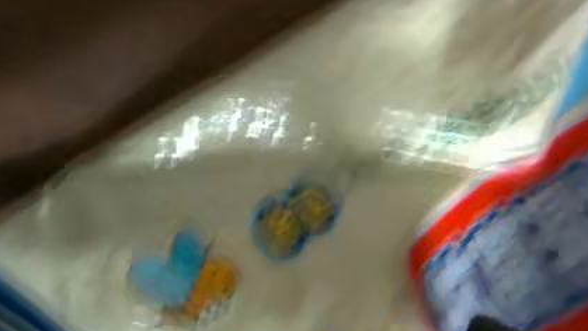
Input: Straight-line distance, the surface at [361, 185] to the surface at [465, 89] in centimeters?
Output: distance from the surface at [361, 185] to the surface at [465, 89] is roughly 3.0 cm
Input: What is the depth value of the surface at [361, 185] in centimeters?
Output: Seen from the camera, the surface at [361, 185] lies at a depth of 9.8 cm.
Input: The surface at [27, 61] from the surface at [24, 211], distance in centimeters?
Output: Going straight from the surface at [27, 61] to the surface at [24, 211] covers 2.7 cm.
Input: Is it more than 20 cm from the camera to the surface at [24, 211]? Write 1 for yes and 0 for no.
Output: 0
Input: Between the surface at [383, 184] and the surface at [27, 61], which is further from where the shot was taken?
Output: Between the surface at [27, 61] and the surface at [383, 184], the object deeper in the scene is the surface at [383, 184].
